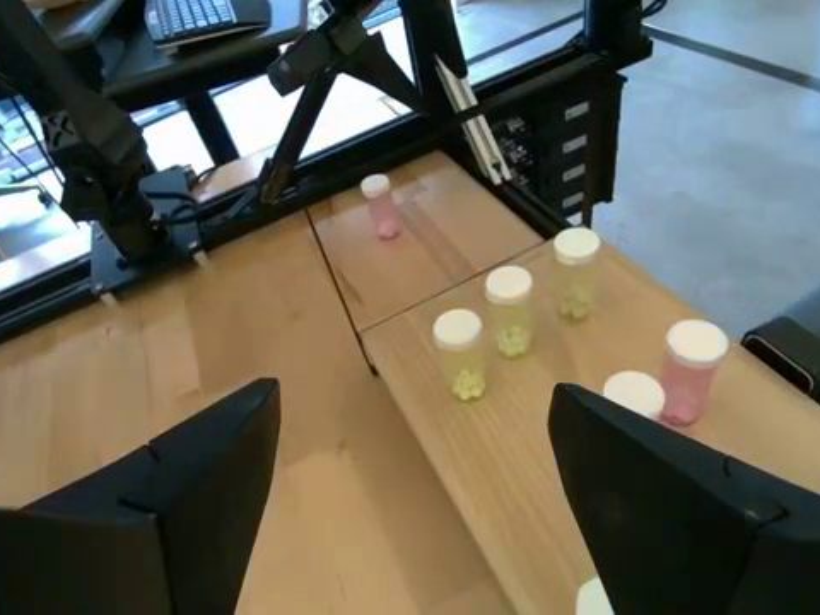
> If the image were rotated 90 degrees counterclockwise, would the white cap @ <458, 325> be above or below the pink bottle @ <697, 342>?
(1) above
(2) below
2
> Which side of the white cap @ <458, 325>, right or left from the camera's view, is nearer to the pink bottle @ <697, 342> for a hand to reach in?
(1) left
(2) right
2
